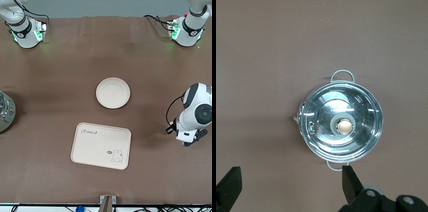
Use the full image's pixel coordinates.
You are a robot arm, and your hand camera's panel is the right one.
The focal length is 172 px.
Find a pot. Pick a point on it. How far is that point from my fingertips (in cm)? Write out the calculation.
Where the fingertips would meet: pixel (292, 169), depth ~ 16.4 cm
Pot: pixel (341, 126), depth ~ 46.5 cm
Ahead = object depth - fingertip depth = 46.5 - 16.4 = 30.1 cm
Right of the fingertips ~ 11.4 cm
Down from the fingertips ~ -0.5 cm
Total distance = sqrt(ahead**2 + right**2 + down**2) = sqrt(30.1**2 + 11.4**2 + (-0.5)**2) = 32.2 cm
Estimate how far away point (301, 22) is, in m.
0.609
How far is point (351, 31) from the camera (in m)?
0.605
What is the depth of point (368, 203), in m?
0.095
